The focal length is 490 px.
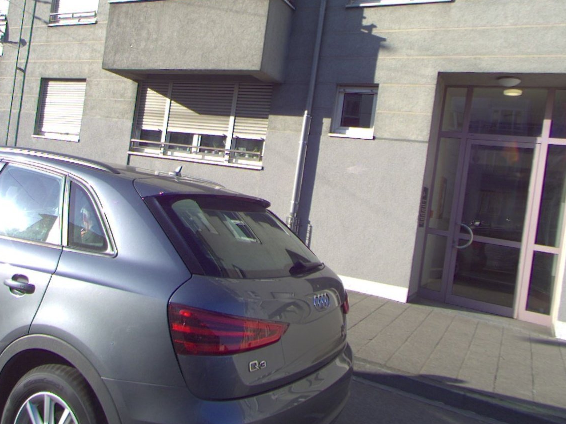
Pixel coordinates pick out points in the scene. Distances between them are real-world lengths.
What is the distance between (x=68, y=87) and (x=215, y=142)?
4151mm

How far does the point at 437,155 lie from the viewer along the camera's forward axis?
8190mm

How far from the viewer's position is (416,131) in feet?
24.8

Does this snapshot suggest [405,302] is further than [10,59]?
No

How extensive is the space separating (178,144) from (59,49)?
395 centimetres

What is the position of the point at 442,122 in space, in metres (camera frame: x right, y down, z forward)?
(2.54, -1.40, 8.17)

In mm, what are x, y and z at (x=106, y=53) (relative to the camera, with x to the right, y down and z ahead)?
(-3403, -2949, 9124)

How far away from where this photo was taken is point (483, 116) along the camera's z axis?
34.7 ft

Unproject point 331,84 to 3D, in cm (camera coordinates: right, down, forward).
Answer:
(78, -203, 818)

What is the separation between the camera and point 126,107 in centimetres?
1000

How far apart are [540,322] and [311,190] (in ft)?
12.4

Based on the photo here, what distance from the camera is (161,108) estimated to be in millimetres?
9714

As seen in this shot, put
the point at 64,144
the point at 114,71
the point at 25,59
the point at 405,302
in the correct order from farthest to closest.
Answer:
1. the point at 25,59
2. the point at 64,144
3. the point at 114,71
4. the point at 405,302

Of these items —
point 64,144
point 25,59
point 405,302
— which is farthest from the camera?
point 25,59

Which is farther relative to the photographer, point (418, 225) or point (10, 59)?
point (10, 59)

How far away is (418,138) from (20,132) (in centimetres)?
932

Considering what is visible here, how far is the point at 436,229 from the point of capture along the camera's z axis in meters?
9.52

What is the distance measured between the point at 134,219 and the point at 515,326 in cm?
659

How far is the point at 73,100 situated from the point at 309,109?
5888mm

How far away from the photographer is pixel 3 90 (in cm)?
1177

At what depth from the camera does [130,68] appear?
29.1 ft

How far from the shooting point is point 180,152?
9567 millimetres

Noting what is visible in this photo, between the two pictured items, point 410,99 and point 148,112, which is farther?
point 148,112
